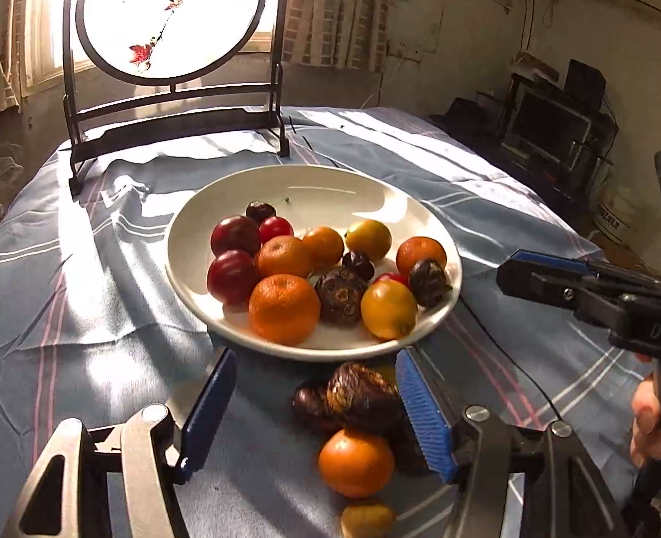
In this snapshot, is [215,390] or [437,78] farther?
[437,78]

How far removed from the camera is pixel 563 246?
38.1cm

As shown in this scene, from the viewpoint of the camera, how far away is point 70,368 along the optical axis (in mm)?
154

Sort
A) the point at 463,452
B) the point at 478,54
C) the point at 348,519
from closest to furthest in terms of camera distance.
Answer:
the point at 463,452, the point at 348,519, the point at 478,54

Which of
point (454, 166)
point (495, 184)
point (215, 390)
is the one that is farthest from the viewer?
point (454, 166)

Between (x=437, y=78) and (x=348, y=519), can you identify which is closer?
(x=348, y=519)

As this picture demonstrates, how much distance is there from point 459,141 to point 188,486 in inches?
56.27

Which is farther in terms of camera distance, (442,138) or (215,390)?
(442,138)

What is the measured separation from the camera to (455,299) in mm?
219

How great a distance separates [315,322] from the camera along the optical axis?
0.197m

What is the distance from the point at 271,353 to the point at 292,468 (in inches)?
2.69

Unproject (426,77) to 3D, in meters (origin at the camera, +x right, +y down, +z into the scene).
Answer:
(0.473, -0.922, 1.234)

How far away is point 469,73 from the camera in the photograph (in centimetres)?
125.1

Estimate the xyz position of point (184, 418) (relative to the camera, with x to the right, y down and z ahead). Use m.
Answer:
(-0.040, 0.042, 0.072)

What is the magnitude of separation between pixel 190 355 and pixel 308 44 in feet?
3.513

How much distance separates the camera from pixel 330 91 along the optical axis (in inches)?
42.98

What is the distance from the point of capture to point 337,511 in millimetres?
129

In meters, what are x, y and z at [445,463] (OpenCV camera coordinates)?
(0.031, 0.050, 0.065)

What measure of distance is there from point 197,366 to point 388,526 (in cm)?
14.5

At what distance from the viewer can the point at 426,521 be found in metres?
0.125

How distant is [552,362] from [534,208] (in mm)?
336

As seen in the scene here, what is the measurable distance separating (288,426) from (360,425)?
5.0cm

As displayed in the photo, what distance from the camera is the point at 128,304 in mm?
192
